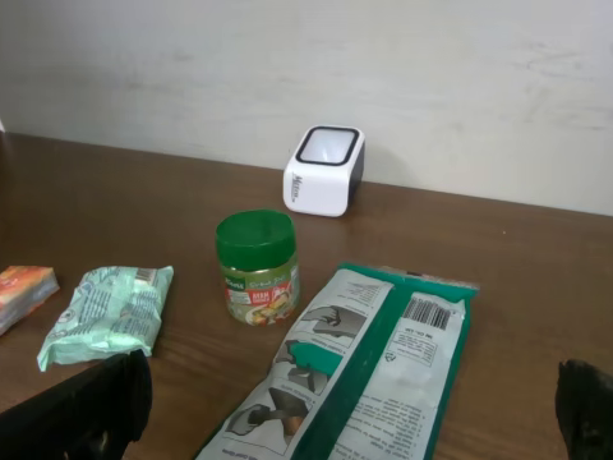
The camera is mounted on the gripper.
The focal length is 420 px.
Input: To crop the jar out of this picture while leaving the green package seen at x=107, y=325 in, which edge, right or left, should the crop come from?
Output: right
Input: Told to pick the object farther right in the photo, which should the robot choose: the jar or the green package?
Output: the jar
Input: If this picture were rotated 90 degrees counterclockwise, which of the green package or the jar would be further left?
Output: the jar
